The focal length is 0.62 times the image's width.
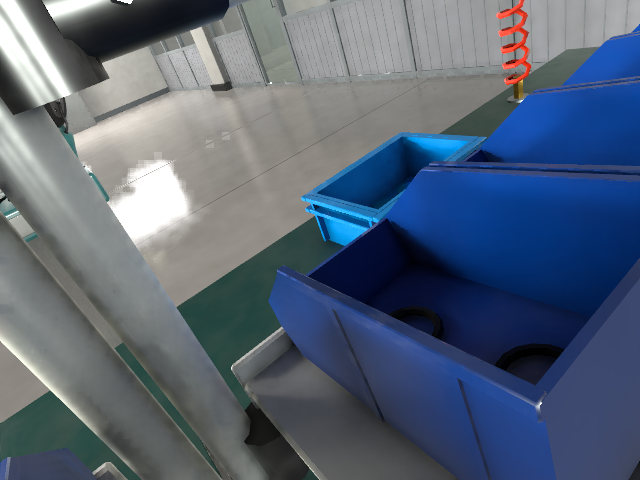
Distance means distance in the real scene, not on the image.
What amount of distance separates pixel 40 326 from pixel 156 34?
4.58 inches

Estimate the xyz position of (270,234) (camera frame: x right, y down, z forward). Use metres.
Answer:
(-0.272, -0.030, 2.224)

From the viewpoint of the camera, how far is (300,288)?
0.165 m

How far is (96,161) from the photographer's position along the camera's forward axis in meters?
5.504

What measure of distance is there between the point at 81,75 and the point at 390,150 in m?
0.491

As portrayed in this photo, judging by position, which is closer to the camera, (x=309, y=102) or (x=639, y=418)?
(x=639, y=418)

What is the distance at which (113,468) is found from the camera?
203 mm

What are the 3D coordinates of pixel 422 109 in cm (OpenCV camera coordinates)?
(80.5, -102.5, 317.8)

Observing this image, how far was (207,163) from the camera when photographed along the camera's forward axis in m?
3.767

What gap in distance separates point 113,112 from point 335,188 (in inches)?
421.10

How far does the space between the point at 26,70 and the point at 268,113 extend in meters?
4.847

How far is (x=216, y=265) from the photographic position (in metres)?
2.122

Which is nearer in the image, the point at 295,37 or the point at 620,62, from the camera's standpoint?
the point at 620,62

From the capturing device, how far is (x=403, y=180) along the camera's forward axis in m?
0.614

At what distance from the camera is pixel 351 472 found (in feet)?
0.537

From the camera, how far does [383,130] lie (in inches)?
120.17

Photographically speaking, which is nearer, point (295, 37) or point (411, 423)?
point (411, 423)

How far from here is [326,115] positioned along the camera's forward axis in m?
3.887

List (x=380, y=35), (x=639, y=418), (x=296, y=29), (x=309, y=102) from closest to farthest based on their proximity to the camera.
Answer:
(x=639, y=418) → (x=380, y=35) → (x=309, y=102) → (x=296, y=29)

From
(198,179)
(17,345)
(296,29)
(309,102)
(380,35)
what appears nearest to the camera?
(17,345)

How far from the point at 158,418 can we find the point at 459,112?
3.055 m

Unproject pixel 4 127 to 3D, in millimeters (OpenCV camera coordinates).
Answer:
(-102, -36, 131)

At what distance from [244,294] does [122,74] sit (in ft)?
35.447
